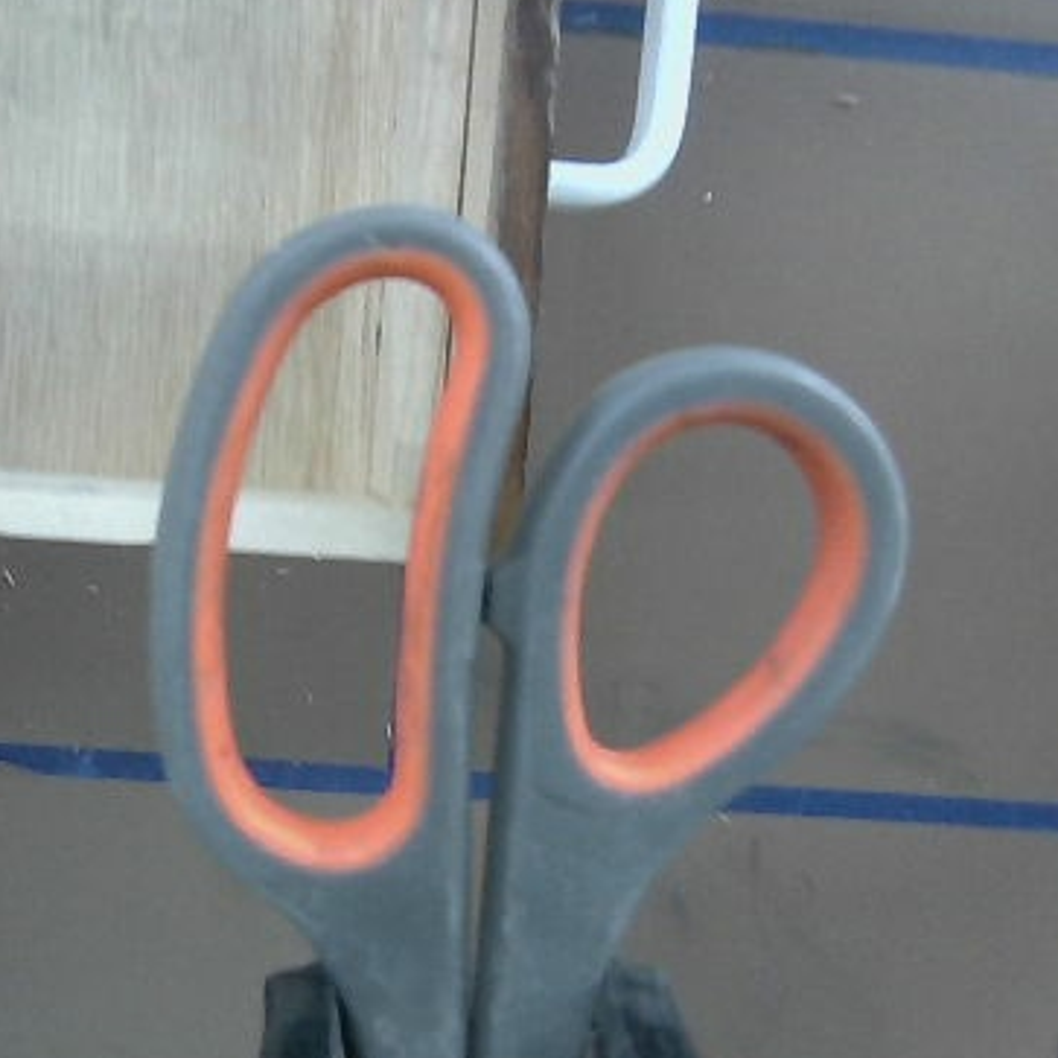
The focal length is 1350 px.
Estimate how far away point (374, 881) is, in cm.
14.0
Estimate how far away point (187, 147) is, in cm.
30.1
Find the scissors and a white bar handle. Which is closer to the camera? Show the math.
Scissors: at (464, 1044), depth ~ 14.5 cm
White bar handle: at (575, 185), depth ~ 27.7 cm
Comparison: 14.5 < 27.7
Closer: scissors
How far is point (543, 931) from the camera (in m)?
0.14
